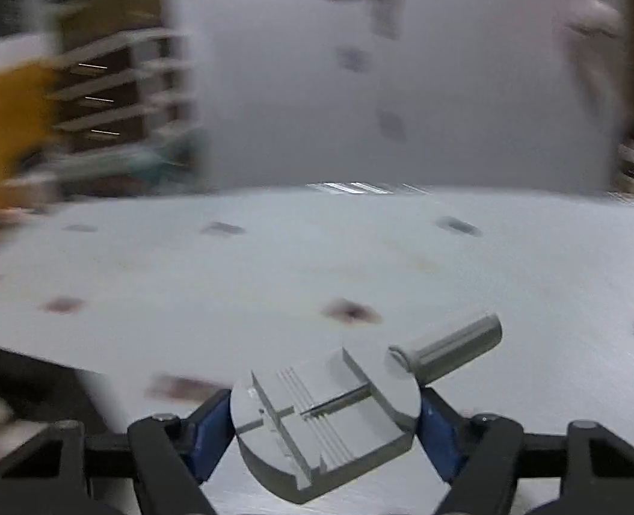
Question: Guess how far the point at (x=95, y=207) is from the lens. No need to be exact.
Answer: About 65 cm.

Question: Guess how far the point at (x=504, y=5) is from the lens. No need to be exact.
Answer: About 83 cm.

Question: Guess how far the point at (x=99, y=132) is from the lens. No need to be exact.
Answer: About 104 cm.

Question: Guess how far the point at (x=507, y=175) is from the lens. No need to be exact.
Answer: About 101 cm.

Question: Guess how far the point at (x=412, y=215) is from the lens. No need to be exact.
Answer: About 46 cm.

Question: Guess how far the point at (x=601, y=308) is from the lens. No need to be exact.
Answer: About 29 cm.

